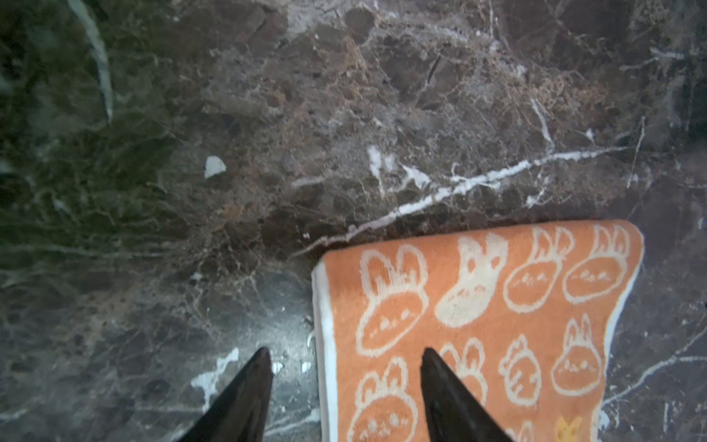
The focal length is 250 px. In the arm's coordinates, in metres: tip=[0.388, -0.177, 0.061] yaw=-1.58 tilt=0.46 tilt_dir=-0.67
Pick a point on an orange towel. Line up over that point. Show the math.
Orange towel: at (512, 298)
Going straight down, the gripper lands at: (325, 326)
Gap right in the image ≈ 0.141 m
Gap up in the image ≈ -0.011 m (measured in the arm's xy plane; from this camera angle, the point appears above the landing spot)
Image right, in the arm's axes = (cos(yaw), sin(yaw)) = (cos(-1.58), sin(-1.58)) = (-0.009, -1.000)
Image up, in the arm's axes = (-sin(yaw), cos(yaw)) = (1.000, -0.009)
Move = gap right × image right + gap up × image up = 0.141 × (-0.009, -1.000) + (-0.011) × (1.000, -0.009) = (-0.012, -0.141) m
New position = tip + move = (0.388, -0.177) + (-0.012, -0.141) = (0.376, -0.318) m
Length of the move = √((-0.012)² + (-0.141)²) = 0.142 m
Lined up already (within 0.02 m)? 0.142 ≥ 0.02, so no
